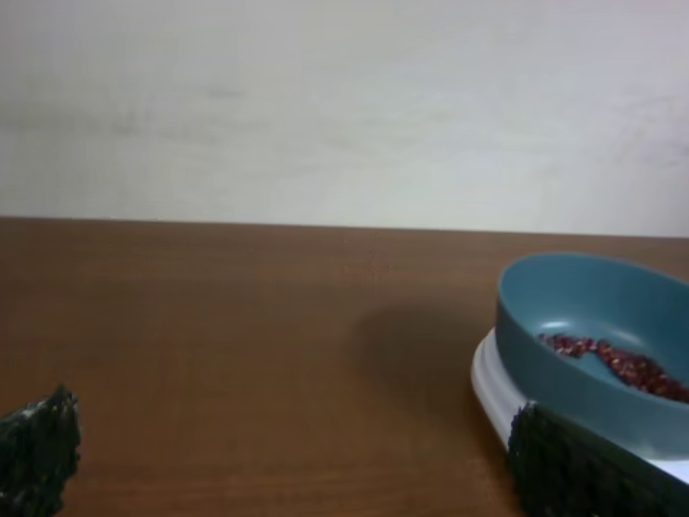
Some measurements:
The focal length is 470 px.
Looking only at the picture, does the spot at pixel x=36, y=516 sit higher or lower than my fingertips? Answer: Lower
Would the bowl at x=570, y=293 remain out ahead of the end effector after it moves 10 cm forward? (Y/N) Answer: Y
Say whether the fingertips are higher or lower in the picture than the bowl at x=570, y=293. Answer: Lower
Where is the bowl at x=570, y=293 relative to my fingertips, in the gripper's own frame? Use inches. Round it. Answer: Right by 9 in / down by 5 in / forward by 10 in
